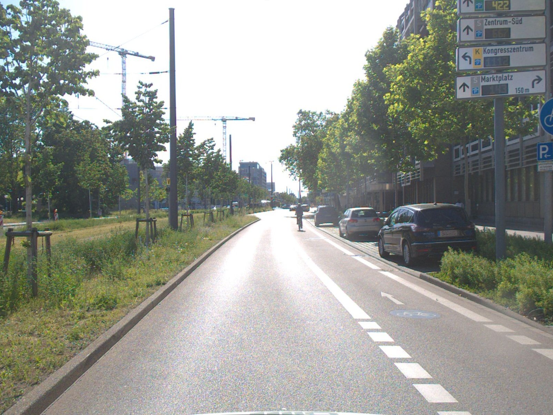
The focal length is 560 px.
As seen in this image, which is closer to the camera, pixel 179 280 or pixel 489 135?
pixel 179 280

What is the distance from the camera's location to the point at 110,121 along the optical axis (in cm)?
1874

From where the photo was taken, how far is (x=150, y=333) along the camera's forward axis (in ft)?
22.4

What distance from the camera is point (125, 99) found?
18753 mm

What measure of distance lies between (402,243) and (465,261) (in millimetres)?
4945

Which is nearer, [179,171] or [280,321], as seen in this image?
[280,321]

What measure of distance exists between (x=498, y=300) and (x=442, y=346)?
3.54 meters

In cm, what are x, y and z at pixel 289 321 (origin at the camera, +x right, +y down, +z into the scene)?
(17, 151, 779)

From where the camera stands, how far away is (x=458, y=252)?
12.7 metres

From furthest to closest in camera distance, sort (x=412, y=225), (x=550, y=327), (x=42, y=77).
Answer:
(x=412, y=225) → (x=42, y=77) → (x=550, y=327)

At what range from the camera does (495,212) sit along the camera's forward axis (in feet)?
128

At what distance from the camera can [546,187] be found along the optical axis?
31.0m

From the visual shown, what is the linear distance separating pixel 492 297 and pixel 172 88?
718 inches

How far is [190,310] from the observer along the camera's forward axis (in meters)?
8.40

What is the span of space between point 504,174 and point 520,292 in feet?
102

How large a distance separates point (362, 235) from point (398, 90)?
11.8 metres

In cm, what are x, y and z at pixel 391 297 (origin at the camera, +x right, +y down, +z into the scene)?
(205, 154, 1000)

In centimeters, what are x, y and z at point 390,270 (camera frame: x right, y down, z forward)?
(299, 158, 1474)

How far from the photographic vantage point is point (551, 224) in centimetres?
3041

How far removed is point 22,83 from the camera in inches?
369

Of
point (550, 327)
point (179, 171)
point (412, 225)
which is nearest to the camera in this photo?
point (550, 327)

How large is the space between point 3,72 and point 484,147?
34.7 meters

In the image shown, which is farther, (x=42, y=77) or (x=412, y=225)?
(x=412, y=225)
